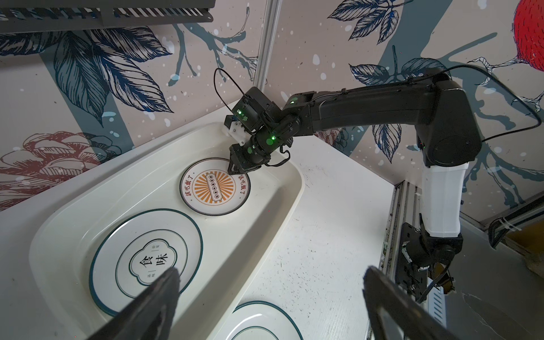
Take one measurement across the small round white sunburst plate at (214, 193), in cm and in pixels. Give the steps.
True size ≈ 17.7 cm
Edges: (188, 168), (239, 207)
Size in the image = √((239 - 188)² + (207 - 168)²) = 64 px
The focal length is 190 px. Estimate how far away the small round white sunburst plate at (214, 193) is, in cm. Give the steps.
Distance = focal length · true size / size in the image = 190 · 17.7 / 64 = 52.5 cm
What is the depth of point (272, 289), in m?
0.40
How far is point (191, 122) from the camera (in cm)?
67.0
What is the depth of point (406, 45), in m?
0.54
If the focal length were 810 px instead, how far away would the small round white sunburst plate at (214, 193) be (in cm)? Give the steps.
Distance = focal length · true size / size in the image = 810 · 17.7 / 64 = 224.0 cm
